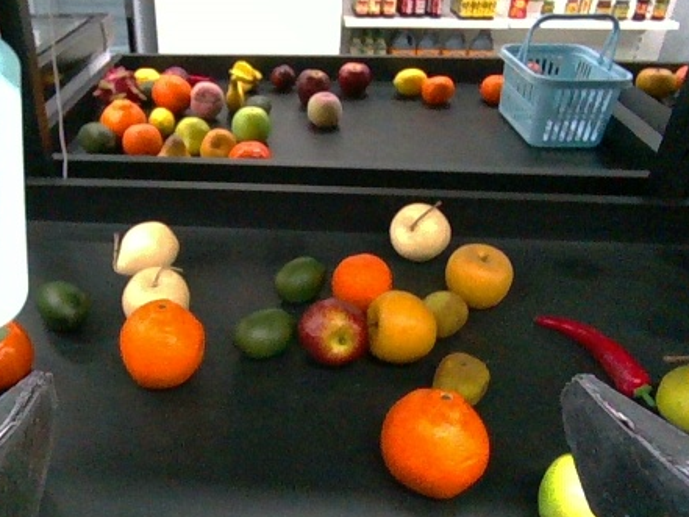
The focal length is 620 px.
If paint floods the photo upward from the bottom, does the orange at 435,438 stay clear of it longer than the apple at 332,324?
Answer: no
If this image loads line by line from the bottom up, which of the apple or the orange at 435,438 appears on screen first?
Answer: the orange
